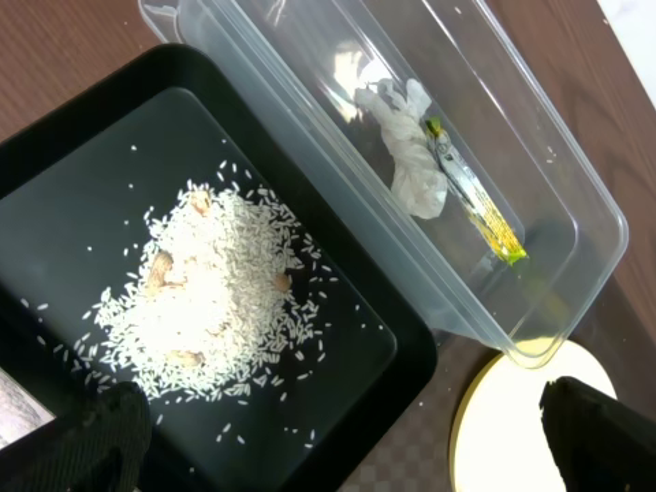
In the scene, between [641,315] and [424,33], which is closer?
[424,33]

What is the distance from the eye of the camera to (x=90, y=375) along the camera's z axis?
0.266 metres

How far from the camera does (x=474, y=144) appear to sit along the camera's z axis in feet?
1.120

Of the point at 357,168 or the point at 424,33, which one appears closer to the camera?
the point at 357,168

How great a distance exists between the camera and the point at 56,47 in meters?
0.269

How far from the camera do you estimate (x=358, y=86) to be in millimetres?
338

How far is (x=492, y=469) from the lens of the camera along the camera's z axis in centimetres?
36.2

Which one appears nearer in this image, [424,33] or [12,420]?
[12,420]

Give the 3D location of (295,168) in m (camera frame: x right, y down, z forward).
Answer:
(-0.020, -0.049, 0.285)

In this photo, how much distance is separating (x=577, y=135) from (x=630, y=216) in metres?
0.106

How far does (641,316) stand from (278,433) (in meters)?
0.388

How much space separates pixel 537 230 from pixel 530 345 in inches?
4.58

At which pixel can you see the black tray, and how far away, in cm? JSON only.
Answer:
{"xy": [353, 328], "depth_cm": 32.7}

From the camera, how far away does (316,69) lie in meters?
0.328

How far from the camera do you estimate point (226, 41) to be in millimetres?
235

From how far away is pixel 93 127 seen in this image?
26.8cm

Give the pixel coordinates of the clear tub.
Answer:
(585,226)

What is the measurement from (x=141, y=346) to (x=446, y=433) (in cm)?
23.9

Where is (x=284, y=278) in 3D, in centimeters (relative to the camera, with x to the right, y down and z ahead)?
(-3.0, 2.2, 31.0)
